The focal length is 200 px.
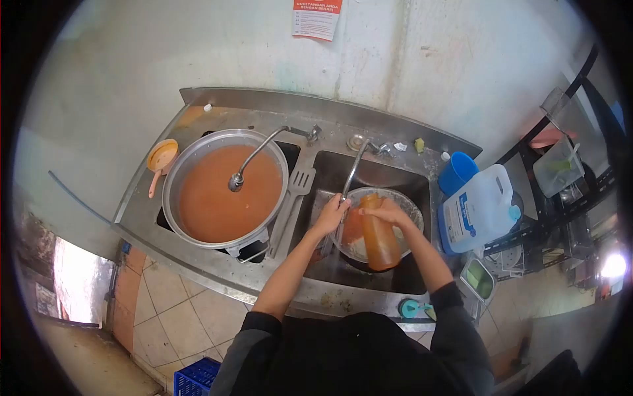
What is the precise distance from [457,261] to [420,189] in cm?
33.7

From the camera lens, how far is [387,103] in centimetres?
68.6

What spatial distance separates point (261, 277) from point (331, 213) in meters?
0.269

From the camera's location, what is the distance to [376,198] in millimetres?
559

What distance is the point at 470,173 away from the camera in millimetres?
591

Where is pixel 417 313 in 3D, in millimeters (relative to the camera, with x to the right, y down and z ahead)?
(283, 346, 494)

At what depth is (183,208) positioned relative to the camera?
594 mm

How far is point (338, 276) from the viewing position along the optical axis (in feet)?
2.675

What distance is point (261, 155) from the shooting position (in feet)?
2.255

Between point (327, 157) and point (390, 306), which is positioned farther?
point (327, 157)

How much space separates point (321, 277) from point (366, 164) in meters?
0.552

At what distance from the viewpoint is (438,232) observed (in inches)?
24.31

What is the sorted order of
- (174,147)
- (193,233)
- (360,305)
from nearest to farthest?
(360,305), (193,233), (174,147)

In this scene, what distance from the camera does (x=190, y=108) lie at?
0.806 m

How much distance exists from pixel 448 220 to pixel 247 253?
2.064 ft

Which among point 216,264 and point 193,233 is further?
point 193,233

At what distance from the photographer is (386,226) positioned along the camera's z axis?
525 mm

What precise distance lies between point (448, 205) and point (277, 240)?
0.550m

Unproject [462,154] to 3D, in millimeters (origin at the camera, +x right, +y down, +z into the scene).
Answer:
(517, -165, 618)

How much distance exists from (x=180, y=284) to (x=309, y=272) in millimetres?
1009

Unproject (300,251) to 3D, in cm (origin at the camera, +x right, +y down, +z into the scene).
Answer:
(-5.1, 11.2, 42.1)

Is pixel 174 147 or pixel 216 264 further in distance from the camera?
pixel 174 147

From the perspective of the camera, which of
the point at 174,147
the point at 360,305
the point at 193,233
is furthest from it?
the point at 174,147
